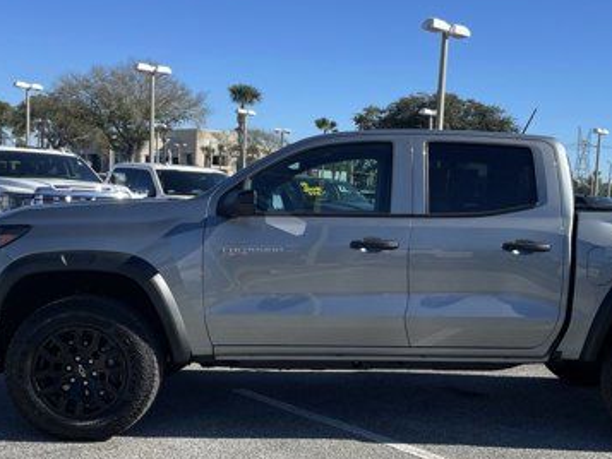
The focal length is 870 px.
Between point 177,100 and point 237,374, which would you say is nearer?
point 237,374

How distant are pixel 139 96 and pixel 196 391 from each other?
150 ft

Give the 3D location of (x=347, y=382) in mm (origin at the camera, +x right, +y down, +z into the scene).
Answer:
(335, 1245, 7022)

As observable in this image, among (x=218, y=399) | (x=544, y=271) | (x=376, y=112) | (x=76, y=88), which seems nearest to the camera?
(x=544, y=271)

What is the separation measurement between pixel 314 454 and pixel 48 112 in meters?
55.3

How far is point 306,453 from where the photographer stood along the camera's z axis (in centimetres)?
512

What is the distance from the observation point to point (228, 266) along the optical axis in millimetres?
5293

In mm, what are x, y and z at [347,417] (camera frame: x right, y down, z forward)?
(283, 1289, 5934)

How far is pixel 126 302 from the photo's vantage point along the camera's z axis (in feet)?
18.1

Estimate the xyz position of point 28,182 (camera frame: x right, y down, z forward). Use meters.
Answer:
(-4.02, -0.68, 13.13)

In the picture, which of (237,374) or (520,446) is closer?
(520,446)

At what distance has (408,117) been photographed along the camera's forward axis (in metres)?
48.6

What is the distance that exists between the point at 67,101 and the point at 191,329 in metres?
49.2

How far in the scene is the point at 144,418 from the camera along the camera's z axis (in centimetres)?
591

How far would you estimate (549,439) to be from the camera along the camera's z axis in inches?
214

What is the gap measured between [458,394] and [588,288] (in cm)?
182

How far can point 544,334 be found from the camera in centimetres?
519

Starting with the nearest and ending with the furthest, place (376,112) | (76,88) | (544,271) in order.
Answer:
(544,271) → (76,88) → (376,112)

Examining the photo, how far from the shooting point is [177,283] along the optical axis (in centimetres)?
530

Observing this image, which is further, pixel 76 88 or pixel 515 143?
pixel 76 88

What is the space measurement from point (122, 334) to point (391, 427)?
72.0 inches

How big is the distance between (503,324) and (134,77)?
47850mm

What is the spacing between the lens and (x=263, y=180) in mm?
5432
